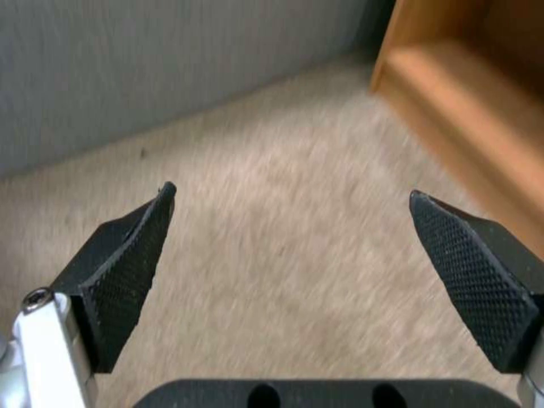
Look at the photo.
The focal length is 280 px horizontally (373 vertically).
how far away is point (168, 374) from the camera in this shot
Roughly 27.5 cm.

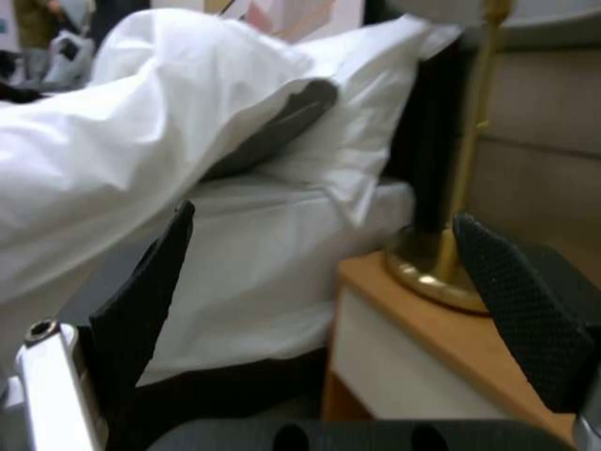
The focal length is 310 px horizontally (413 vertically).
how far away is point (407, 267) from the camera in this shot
Roughly 49.9 cm.

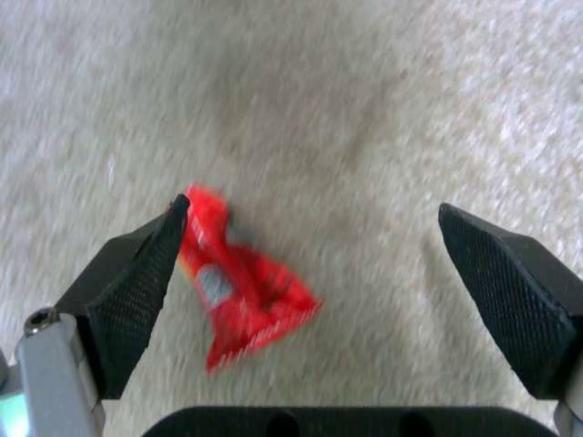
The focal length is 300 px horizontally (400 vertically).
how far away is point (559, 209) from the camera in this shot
Roughly 14.4 cm.

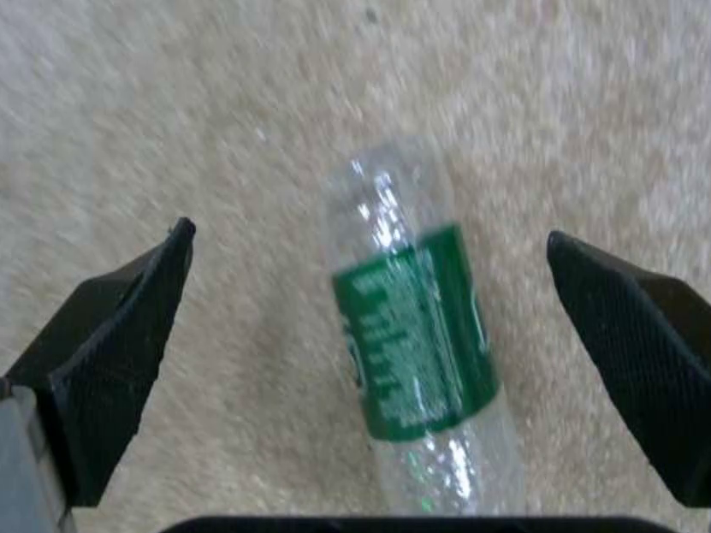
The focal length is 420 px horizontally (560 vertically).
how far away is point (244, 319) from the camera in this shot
Roughly 19.3 cm.

